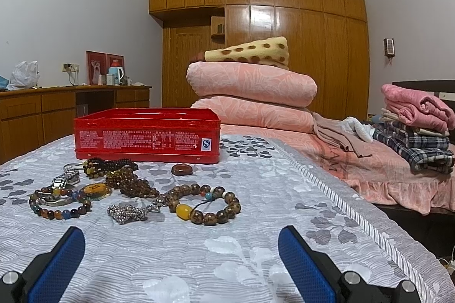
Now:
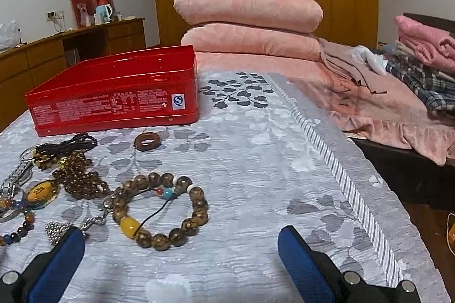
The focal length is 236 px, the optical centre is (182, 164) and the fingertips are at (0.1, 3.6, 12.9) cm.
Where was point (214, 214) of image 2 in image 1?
[244, 209]
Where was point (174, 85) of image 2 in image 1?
[204, 131]
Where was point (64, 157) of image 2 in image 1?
[112, 171]
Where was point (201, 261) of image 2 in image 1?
[234, 236]
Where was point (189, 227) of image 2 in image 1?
[230, 211]
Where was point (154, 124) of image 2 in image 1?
[184, 161]
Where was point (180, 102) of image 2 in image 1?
[208, 145]
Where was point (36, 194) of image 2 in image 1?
[92, 188]
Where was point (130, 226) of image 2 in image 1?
[185, 209]
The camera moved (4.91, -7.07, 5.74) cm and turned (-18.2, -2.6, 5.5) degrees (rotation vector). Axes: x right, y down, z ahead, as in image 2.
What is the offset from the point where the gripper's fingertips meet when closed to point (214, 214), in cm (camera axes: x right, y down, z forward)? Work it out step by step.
Match in image 1: (244, 209)
Lens distortion: small
With the camera's turn undone = (244, 209) rotated by (18.2, 2.6, -5.5) degrees = (256, 127)
Disparity in y = 127 − 214 = -87 px
Pixels from centre = 127 − 164 = -37 px
Depth = (focal length × move down − pixels from centre × move ahead) / disparity = (236 × (-7.07) − (-37) × 5.74) / (-87) = (-1668.52 − (-212.38)) / (-87) = -1456.14 / (-87) = 16.7 cm
Right of the camera ≈ 2.4 cm
Down from the camera ≈ 3.7 cm
From the fingertips = (right, down, depth) − fingertips = (2.4, 3.7, 16.7) − (0.1, 3.6, 12.9) = (2.3, 0.1, 3.8) cm
Between the fingers? no
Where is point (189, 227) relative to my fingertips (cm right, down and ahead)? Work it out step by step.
Match in image 1: (230, 211)
Lens distortion: small
With the camera's turn undone = (230, 211) rotated by (18.2, 2.6, -5.5) degrees = (242, 130)
Disparity in y = 130 − 227 = -97 px
Pixels from centre = 130 − 164 = -34 px
Depth = (focal length × move down − pixels from centre × move ahead) / disparity = (236 × (-7.07) − (-34) × 5.74) / (-97) = (-1668.52 − (-195.16)) / (-97) = -1473.36 / (-97) = 15.2 cm
Right of the camera = (x − centre x) × depth / focal length = (189 − 182) × 15.2 / 236 = 0.5 cm
Down from the camera = (y − centre y) × depth / focal length = (227 − 164) × 15.2 / 236 = 4.1 cm
From the fingertips = (right, down, depth) − fingertips = (0.5, 4.1, 15.2) − (0.1, 3.6, 12.9) = (0.4, 0.5, 2.3) cm
Between the fingers? no
